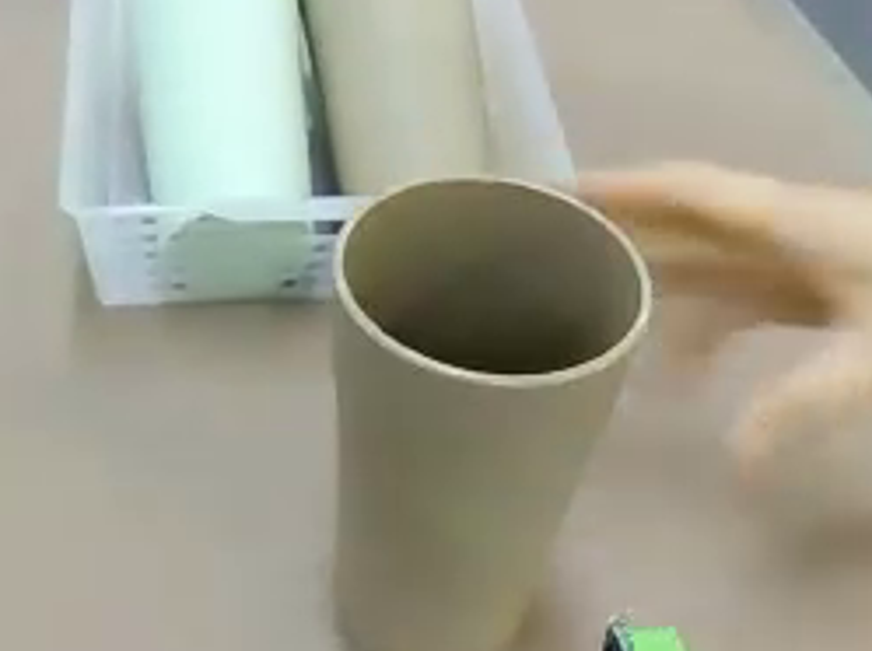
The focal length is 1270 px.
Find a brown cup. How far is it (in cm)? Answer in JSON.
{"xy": [492, 295], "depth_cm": 38.6}
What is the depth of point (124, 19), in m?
0.710
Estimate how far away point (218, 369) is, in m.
0.537
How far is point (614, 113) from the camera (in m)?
0.686
